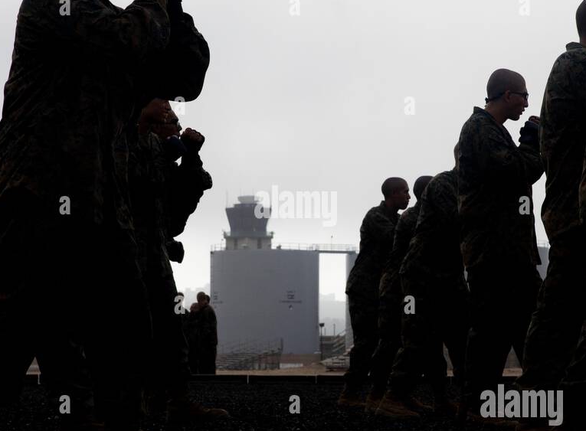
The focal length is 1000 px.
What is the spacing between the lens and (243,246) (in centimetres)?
6139

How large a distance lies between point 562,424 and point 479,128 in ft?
9.77

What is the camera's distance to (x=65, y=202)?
4177 mm

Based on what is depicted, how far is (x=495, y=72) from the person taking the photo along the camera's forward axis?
7108 millimetres

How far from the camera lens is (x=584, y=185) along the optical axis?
4.45 metres

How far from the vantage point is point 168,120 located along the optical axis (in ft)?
25.3

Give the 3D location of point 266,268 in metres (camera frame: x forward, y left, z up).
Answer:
(54.98, 1.43, -2.92)

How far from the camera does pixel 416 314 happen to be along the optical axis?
821 cm

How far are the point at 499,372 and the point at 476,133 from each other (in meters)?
1.69

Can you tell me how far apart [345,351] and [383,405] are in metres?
42.3

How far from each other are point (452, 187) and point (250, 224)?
53532 millimetres

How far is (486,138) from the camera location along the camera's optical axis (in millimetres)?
6739

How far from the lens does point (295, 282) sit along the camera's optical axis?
55.0 metres

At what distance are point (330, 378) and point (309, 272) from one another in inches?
1503

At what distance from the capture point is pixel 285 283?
180 feet

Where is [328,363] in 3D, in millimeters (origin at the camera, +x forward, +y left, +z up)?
(39168, -1389, -5821)

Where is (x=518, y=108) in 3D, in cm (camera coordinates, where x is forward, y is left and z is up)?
(697, -157, 75)
